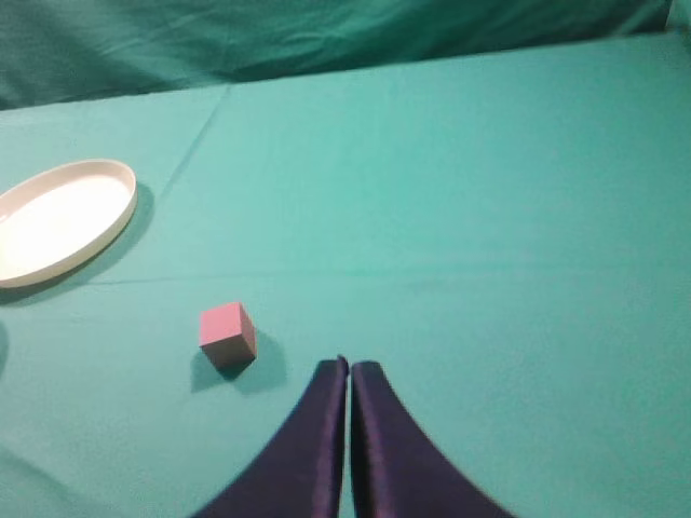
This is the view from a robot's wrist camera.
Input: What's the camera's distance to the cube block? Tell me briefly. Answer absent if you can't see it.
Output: Estimated at 355 millimetres.
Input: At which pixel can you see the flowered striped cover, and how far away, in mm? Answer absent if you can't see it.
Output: absent
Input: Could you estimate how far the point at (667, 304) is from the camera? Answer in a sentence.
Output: It's 332 millimetres away.
